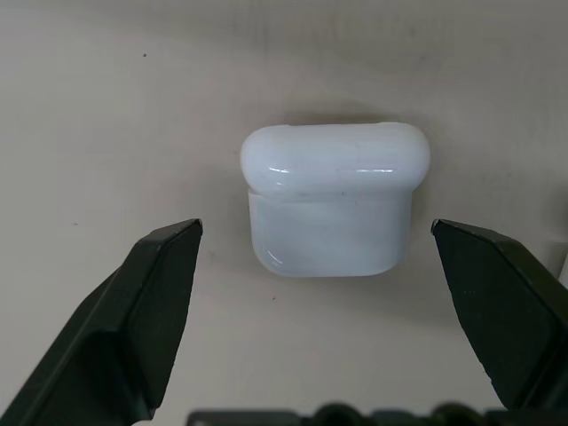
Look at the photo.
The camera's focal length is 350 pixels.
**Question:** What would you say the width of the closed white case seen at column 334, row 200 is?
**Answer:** approx. 4.6 cm

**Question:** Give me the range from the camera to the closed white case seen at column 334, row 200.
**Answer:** approx. 9.4 cm

